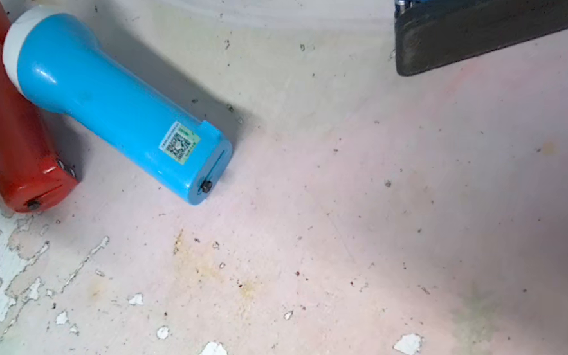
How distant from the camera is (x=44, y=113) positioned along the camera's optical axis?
0.270 meters

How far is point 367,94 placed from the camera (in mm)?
234

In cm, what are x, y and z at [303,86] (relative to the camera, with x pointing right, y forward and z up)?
(1.0, 24.2, 4.2)

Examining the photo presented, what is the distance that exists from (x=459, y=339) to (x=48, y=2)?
0.299 m

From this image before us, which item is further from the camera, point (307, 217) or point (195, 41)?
point (195, 41)

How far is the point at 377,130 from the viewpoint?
228 mm

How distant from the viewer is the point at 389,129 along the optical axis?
0.227 metres

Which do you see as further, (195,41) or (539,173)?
(195,41)

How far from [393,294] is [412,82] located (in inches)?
3.91

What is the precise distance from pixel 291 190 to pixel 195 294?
7.4cm

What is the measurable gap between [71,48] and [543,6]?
21.3 centimetres

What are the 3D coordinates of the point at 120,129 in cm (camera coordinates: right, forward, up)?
(-8.0, 21.7, 2.0)

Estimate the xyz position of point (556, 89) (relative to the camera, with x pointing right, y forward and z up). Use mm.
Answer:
(128, 217, 36)

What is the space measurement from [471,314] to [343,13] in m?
0.157

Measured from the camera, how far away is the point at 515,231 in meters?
0.204

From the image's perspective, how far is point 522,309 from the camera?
0.195m

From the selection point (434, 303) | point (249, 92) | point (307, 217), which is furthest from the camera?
point (249, 92)

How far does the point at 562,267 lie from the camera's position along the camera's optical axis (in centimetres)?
19.7

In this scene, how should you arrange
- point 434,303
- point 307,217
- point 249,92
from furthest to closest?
1. point 249,92
2. point 307,217
3. point 434,303

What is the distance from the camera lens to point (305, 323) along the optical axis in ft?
0.696

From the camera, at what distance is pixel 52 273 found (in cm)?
24.6

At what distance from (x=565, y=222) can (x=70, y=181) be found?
0.254 metres
